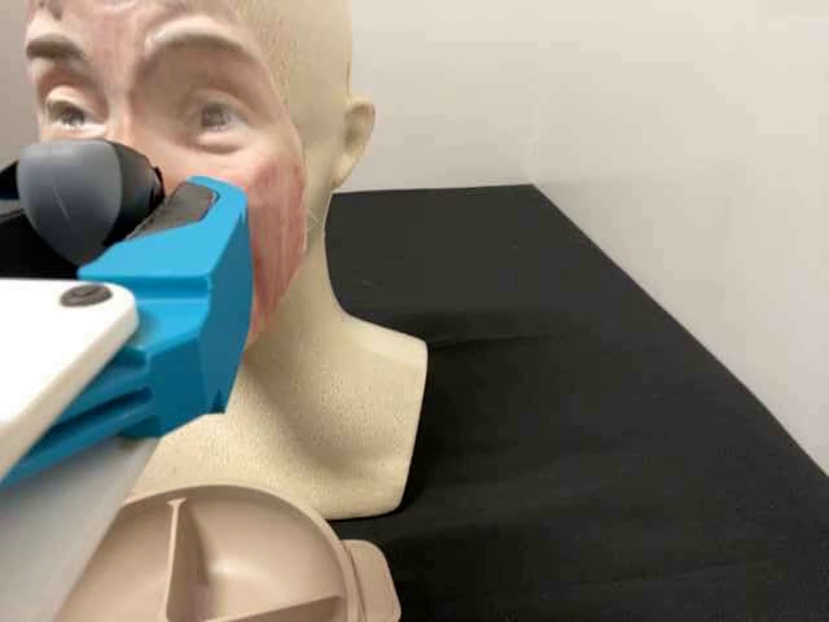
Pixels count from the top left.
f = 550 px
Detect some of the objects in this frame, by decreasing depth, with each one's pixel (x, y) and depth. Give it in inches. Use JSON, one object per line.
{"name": "beige divided plate", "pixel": [214, 553], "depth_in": 12.3}
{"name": "mannequin head", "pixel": [255, 96], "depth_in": 9.0}

